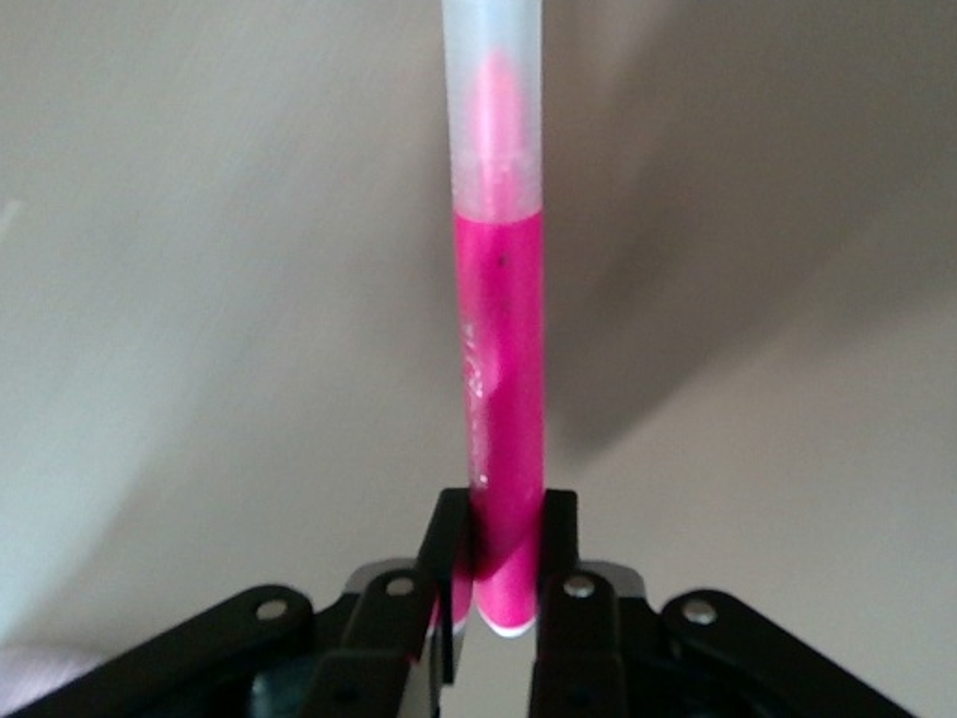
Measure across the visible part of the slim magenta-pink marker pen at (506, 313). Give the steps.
Physical span ~ 1.6 cm
Edge pixels: (459, 313), (544, 313)
Span in the image = 544 - 459 = 85 px
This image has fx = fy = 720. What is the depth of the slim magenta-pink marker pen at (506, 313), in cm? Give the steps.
Distance from the camera = focal length * physical span / span in the image = 720 * 1.6 / 85 = 13.6 cm
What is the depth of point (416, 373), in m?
0.173
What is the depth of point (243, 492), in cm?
19.7
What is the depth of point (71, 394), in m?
0.180
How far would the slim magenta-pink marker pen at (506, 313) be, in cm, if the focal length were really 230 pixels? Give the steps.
Distance from the camera = focal length * physical span / span in the image = 230 * 1.6 / 85 = 4.3 cm
